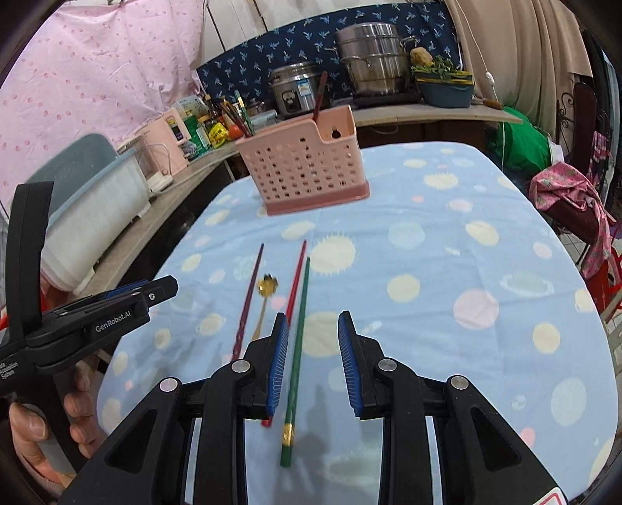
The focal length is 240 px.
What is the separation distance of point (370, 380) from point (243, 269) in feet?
0.98

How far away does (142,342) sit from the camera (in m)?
0.29

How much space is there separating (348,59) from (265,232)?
816mm

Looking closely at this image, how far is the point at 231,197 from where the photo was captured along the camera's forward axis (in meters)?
0.56

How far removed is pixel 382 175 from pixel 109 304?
1.451ft

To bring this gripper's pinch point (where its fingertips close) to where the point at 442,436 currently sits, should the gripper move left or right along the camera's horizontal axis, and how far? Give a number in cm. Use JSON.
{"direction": "right", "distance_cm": 3.7}

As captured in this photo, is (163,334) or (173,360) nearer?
(173,360)

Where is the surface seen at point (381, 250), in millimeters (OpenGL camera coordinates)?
(83, 12, -281)

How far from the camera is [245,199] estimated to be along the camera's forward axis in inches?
20.59

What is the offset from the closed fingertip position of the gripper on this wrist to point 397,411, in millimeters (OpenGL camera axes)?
(21, -3, 78)

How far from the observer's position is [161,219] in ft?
1.53

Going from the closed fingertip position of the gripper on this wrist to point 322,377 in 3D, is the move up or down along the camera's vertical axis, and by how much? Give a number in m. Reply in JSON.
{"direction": "down", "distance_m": 0.066}

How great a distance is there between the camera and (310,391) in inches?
7.44

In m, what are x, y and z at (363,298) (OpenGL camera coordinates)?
(0.052, -0.039, -0.243)

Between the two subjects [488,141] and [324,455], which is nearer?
[324,455]

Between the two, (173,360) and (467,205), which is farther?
(467,205)

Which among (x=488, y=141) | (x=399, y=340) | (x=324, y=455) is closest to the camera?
(x=324, y=455)

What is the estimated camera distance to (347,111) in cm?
32.5

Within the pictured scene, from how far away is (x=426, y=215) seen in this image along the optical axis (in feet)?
0.99

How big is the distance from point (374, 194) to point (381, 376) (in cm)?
35.0

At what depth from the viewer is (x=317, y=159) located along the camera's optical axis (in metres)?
0.34

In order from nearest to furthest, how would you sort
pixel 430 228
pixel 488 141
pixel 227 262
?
pixel 430 228
pixel 227 262
pixel 488 141

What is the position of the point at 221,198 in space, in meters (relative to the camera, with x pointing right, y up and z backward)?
(-0.236, 0.162, -0.581)

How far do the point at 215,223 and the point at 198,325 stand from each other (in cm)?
26.0

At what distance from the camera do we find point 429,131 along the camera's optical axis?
2.366 feet

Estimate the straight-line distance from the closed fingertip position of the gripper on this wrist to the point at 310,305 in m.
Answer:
0.13

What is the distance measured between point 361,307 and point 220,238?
30.2 cm
